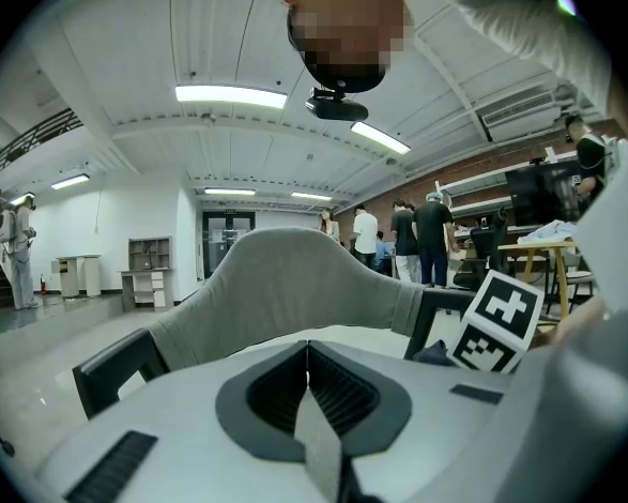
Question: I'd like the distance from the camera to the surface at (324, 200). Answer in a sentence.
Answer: The range from the camera to the surface at (324, 200) is 4.95 metres.

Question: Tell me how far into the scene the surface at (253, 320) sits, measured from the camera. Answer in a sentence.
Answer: The camera is separated from the surface at (253, 320) by 0.31 metres.

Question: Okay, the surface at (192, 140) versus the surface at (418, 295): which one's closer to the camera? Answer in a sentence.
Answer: In this photo, of the surface at (192, 140) and the surface at (418, 295), the one closer to the camera is the surface at (418, 295).

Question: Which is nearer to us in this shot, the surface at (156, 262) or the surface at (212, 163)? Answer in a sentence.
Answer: Of the surface at (156, 262) and the surface at (212, 163), the shallower in depth is the surface at (156, 262).

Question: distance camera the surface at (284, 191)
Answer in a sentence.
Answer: In this image, the depth of the surface at (284, 191) is roughly 4.21 metres.

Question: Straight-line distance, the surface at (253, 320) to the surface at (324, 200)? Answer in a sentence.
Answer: Measured in 3D, the distance from the surface at (253, 320) to the surface at (324, 200) is 4.98 metres.

